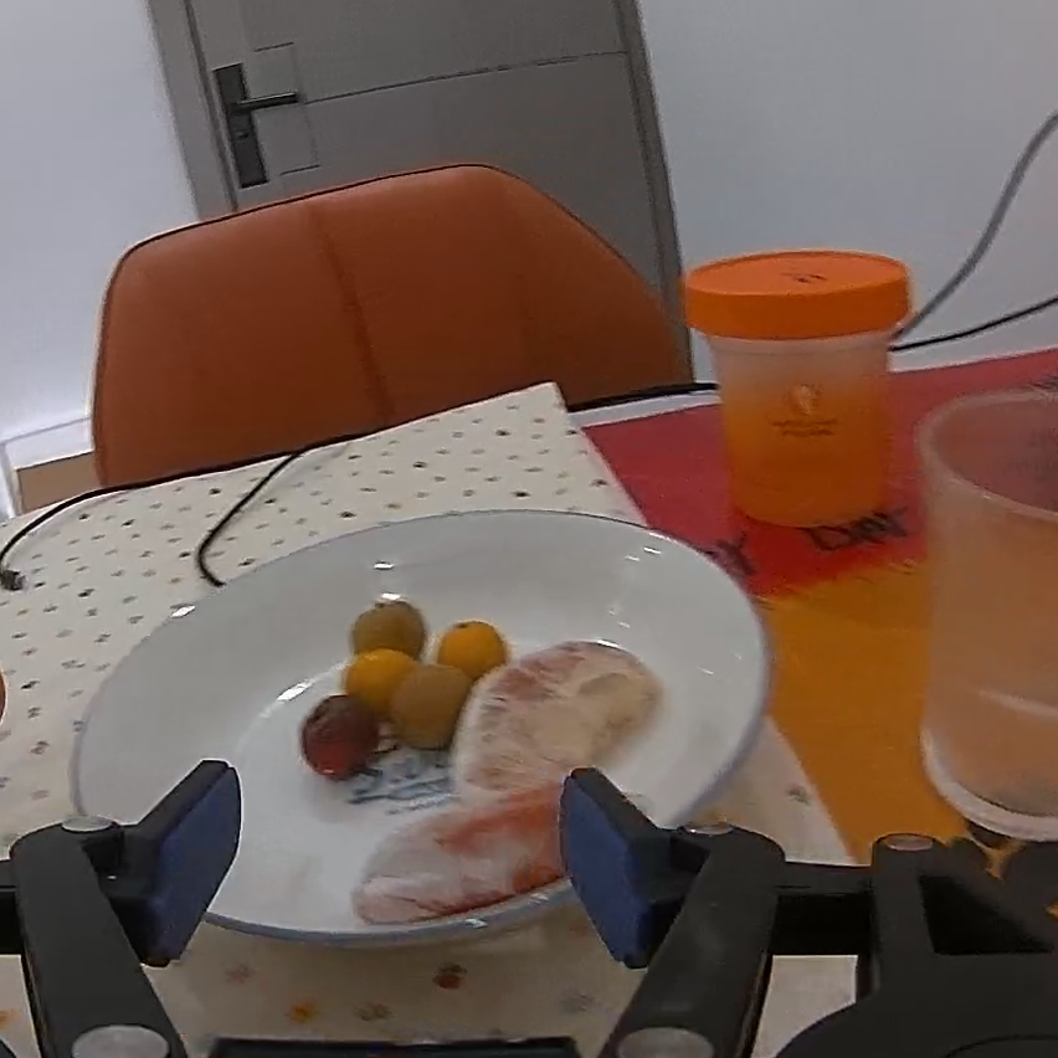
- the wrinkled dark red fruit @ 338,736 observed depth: 27.6 cm
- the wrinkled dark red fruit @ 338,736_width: 2.4 cm
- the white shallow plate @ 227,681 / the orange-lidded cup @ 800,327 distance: 25.6 cm
